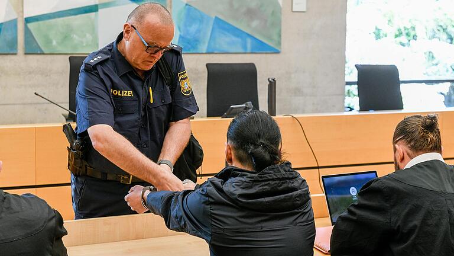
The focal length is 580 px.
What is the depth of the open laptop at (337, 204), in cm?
254.3
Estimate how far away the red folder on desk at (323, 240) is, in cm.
229.7
